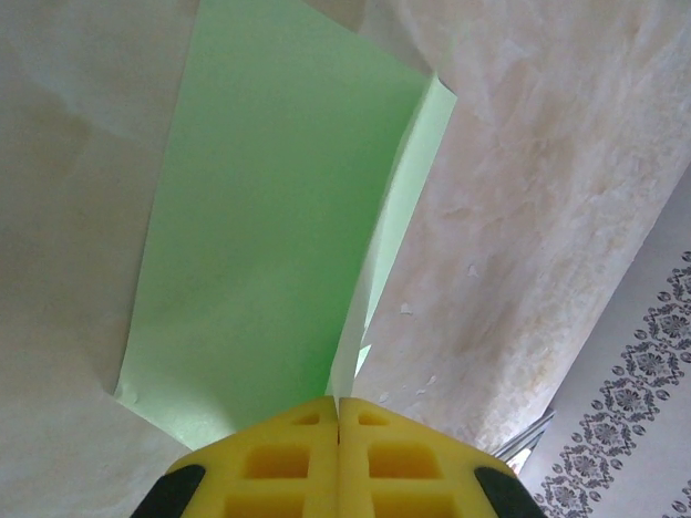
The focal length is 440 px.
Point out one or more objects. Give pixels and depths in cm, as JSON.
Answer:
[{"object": "folded green sheet", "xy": [265, 234], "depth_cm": 11.9}]

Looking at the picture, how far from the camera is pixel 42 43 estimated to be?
69 millimetres

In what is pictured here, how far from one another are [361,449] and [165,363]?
0.067 m

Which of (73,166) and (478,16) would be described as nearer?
(73,166)

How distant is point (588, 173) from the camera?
0.284 m

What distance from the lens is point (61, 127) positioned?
7.5 centimetres

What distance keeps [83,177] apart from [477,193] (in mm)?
155

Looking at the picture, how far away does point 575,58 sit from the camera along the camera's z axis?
199 mm

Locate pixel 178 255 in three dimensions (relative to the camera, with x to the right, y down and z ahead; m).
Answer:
(-0.040, -0.001, 0.103)

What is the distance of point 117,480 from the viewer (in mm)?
121

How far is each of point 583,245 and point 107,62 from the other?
0.364 m

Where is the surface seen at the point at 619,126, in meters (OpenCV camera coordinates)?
(0.179, -0.086, 0.286)

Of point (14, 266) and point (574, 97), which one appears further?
point (574, 97)

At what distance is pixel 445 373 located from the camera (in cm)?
26.7

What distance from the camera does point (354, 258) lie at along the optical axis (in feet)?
0.498

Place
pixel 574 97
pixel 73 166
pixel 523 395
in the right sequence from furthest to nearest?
1. pixel 523 395
2. pixel 574 97
3. pixel 73 166

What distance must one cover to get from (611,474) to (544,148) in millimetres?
600

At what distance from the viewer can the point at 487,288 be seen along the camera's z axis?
251mm
